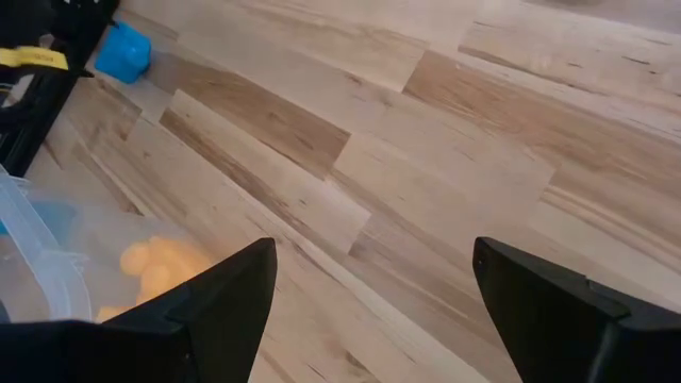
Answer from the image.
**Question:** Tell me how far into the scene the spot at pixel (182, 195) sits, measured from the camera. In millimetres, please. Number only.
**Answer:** 342

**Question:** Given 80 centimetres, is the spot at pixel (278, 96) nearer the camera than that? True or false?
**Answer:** True

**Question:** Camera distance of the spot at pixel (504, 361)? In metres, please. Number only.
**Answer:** 0.195

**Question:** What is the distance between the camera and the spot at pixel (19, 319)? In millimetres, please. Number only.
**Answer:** 421

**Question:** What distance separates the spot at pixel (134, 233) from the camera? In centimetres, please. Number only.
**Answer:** 36.1

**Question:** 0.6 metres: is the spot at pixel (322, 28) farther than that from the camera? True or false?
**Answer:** False

